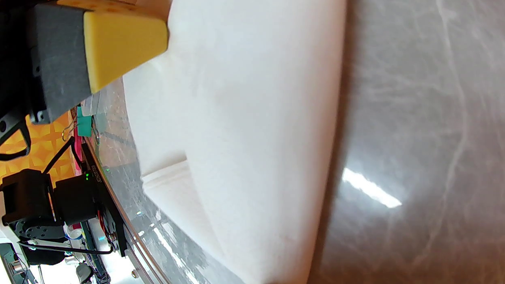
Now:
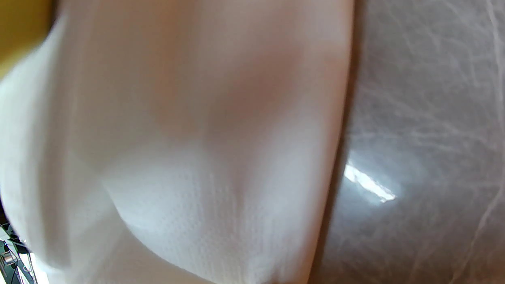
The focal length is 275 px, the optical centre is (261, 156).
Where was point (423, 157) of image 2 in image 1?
[381, 112]
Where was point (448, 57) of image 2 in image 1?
[392, 17]
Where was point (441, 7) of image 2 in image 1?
out of view
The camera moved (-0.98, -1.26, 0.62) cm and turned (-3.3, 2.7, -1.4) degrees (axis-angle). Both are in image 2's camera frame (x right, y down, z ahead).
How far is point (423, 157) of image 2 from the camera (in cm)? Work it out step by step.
Match in image 1: (381, 112)
Lens distortion: too large to triangulate
Depth ≈ 5.0 cm
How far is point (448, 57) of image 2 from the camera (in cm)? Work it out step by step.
Match in image 1: (392, 17)
Lens distortion: too large to triangulate
Depth ≈ 4.1 cm
